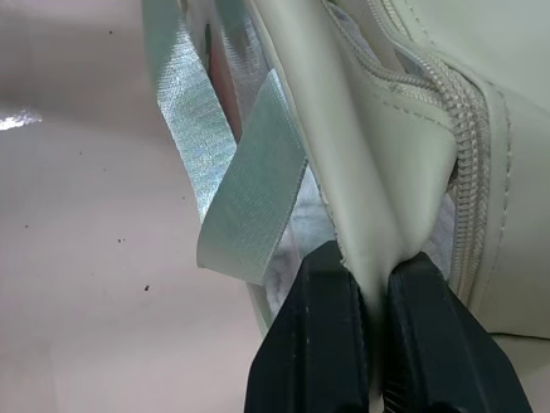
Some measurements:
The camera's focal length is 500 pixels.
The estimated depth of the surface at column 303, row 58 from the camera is 84 millimeters.
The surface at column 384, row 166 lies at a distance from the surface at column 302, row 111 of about 18 millimeters.
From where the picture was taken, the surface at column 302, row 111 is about 84 millimeters away.
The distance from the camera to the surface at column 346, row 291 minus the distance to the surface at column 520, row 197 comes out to -21 millimeters.
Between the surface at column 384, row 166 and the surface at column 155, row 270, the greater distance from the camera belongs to the surface at column 155, row 270.
